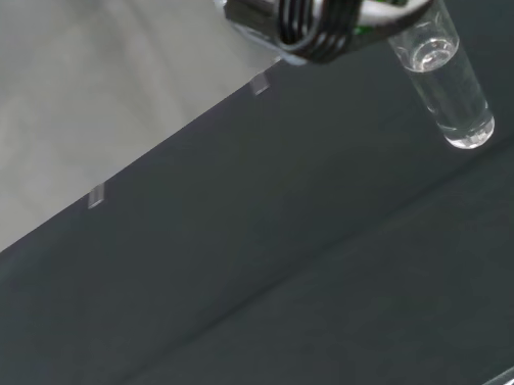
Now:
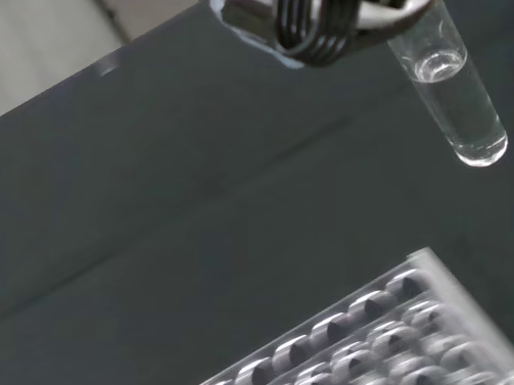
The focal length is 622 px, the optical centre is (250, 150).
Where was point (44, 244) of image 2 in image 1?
[218, 266]
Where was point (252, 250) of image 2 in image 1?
[446, 270]
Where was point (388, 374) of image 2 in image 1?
out of view
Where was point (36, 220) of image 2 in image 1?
[207, 242]
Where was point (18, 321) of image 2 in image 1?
[202, 344]
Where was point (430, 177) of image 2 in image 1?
out of view
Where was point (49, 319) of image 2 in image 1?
[232, 342]
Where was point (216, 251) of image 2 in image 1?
[403, 272]
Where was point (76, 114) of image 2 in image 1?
[233, 136]
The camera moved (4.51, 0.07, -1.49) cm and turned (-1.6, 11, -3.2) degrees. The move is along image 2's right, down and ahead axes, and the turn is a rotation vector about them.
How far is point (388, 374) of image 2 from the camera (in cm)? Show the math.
Match in image 1: out of view, so can't triangulate
Estimated depth ≈ 33.2 cm
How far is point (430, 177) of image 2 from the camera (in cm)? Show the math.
Match in image 1: out of view, so can't triangulate
Estimated depth ≈ 46.3 cm
